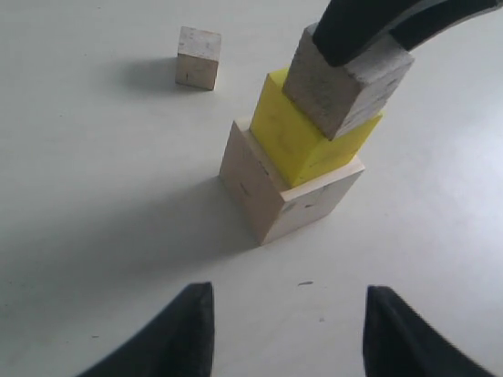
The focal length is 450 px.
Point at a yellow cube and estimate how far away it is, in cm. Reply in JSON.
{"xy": [302, 154], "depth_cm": 29.6}
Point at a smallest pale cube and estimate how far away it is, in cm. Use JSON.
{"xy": [199, 45], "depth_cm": 42.9}
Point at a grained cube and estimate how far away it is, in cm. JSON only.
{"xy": [339, 97], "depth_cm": 25.6}
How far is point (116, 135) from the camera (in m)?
0.40
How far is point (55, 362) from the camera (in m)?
0.30
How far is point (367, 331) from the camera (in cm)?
11.5
